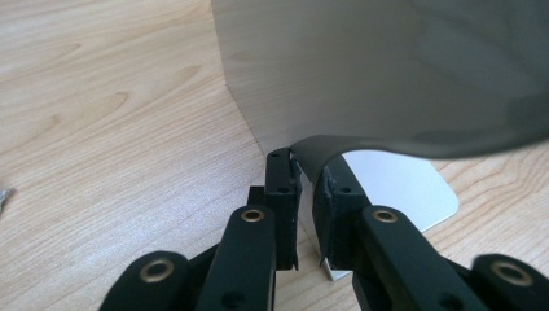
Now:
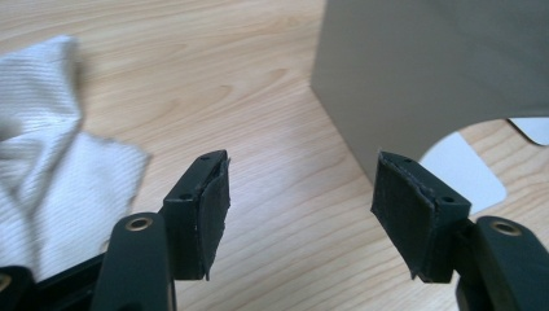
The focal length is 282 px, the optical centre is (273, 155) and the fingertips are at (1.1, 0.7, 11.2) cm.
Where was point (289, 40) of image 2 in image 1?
[208, 30]
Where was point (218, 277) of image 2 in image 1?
out of view
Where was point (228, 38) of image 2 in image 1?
[134, 32]
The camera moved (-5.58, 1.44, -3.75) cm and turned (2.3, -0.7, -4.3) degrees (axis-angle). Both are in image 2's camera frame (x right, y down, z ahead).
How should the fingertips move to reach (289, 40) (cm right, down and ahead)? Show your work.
Match in image 1: (208, 30)
Lens distortion: small
Corrected for the turn = (208, 30) rotated by (-2.3, 0.7, 4.3) degrees = (222, 39)
Disparity in x = 222 − 289 = -67 px
Pixels from centre = 222 − 273 = -51 px
Depth = (focal length × move right − pixels from centre × move ahead) / disparity = (282 × (-5.58) − (-51) × (-3.75)) / (-67) = (-1573.56 − 191.25) / (-67) = -1764.81 / (-67) = 26.3 cm
Right of the camera = (x − centre x) × depth / focal length = (289 − 273) × 26.3 / 282 = 1.5 cm
Down from the camera = (y − centre y) × depth / focal length = (40 − 155) × 26.3 / 282 = -10.7 cm
Offset = (right, down, depth) − fingertips = (1.5, -10.7, 26.3) − (1.1, 0.7, 11.2) = (0.4, -11.4, 15.1) cm
Between the fingers? no
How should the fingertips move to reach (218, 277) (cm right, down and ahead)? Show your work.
Match in image 1: out of view, so can't triangulate
Depth by eye ≈ 15.1 cm
Right of the camera = (x − centre x) × depth / focal length = (218 − 273) × 15.1 / 282 = -2.9 cm
Down from the camera = (y − centre y) × depth / focal length = (277 − 155) × 15.1 / 282 = 6.5 cm
Offset = (right, down, depth) − fingertips = (-2.9, 6.5, 15.1) − (1.1, 0.7, 11.2) = (-4.0, 5.8, 3.9) cm
Between the fingers? no
